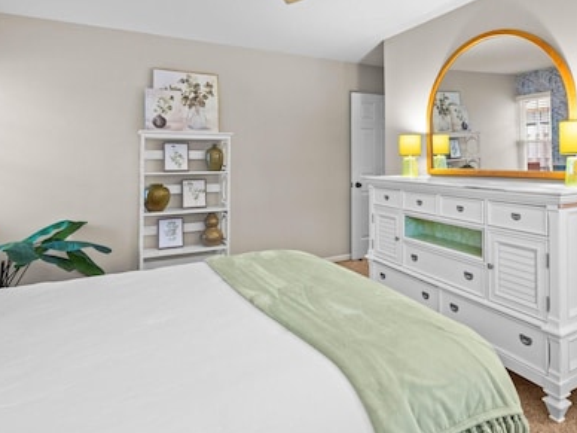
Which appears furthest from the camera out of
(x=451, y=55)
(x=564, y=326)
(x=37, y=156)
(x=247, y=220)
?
(x=247, y=220)

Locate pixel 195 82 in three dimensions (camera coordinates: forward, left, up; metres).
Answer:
(4.16, 0.89, 1.32)

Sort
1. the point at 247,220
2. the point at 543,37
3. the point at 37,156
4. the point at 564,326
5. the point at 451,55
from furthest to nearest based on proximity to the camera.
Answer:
the point at 247,220
the point at 37,156
the point at 451,55
the point at 543,37
the point at 564,326

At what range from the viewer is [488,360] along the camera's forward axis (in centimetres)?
124

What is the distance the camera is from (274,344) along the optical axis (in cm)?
136

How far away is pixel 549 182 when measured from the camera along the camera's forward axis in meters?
2.45

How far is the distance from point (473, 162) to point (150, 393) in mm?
2624

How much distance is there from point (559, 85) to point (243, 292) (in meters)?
2.18

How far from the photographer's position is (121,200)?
4.08 meters

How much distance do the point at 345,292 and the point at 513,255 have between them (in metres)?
1.08

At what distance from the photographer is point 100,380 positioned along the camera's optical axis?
47.7 inches

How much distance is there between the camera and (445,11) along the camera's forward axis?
3.11 m

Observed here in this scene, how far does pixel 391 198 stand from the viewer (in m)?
3.20

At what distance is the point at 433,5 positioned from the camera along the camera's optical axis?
3008 mm

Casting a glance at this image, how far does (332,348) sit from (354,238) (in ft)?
12.5

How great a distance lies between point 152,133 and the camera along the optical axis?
3843mm

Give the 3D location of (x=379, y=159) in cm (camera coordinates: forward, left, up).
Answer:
(509, -115, 71)

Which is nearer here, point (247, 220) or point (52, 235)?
point (52, 235)

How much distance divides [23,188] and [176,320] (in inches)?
113

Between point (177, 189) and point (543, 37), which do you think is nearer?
point (543, 37)

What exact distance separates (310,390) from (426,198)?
6.66ft

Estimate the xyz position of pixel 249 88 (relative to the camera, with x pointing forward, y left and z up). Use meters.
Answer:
(4.41, 0.40, 1.36)

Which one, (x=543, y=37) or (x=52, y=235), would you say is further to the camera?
(x=52, y=235)
